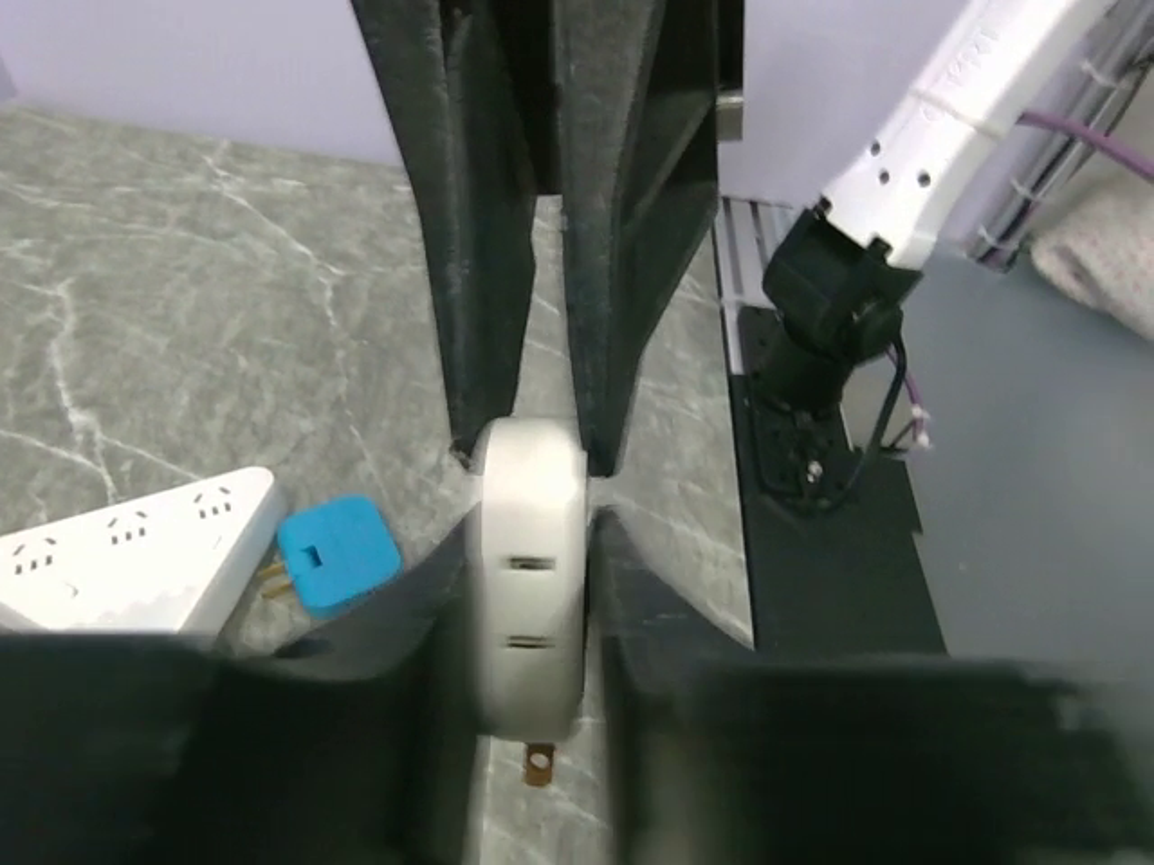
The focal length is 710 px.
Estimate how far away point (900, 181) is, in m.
0.397
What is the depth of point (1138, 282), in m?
0.632
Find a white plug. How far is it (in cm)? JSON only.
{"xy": [531, 518], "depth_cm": 10.7}
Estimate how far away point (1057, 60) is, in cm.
36.0
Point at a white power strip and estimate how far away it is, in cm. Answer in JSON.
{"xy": [163, 563], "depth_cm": 34.6}
